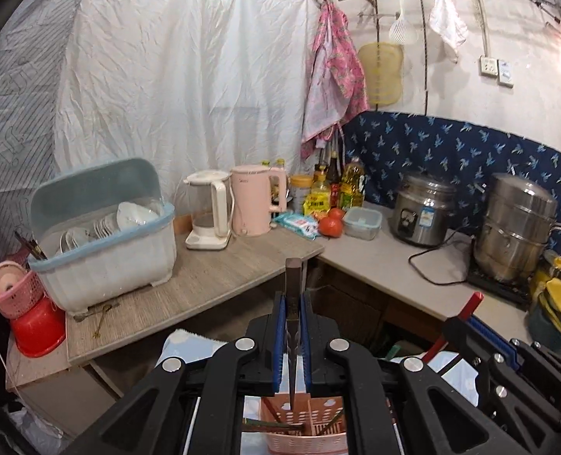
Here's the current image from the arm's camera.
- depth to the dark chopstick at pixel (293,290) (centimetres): 11.3
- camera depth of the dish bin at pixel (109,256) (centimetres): 42.7
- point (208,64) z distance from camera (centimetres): 69.0
